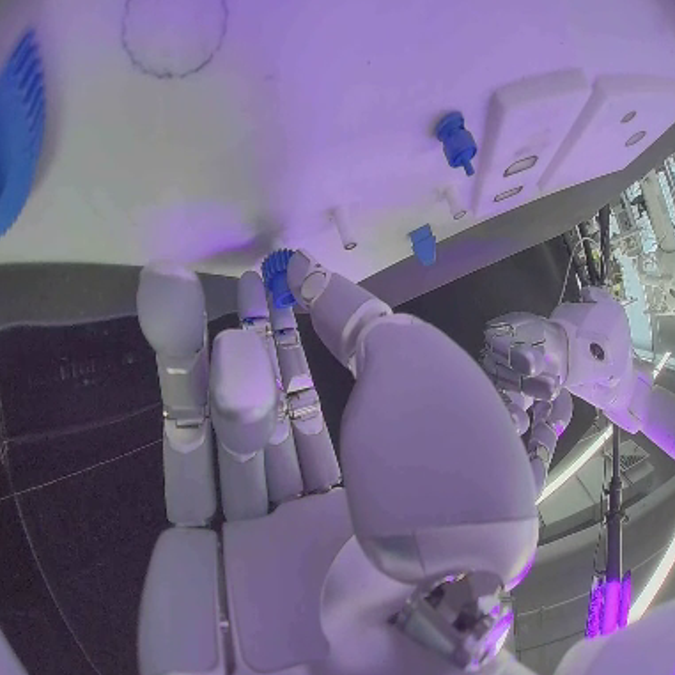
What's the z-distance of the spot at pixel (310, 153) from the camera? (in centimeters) roughly 8.3 centimeters
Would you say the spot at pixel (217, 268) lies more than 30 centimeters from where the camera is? no
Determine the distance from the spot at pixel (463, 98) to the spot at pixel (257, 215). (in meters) roughly 0.099 meters
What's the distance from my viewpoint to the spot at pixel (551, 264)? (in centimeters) roughly 49.6 centimeters
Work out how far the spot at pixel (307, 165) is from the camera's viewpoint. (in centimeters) roughly 8.8 centimeters
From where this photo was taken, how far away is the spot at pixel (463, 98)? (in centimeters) roughly 7.0 centimeters
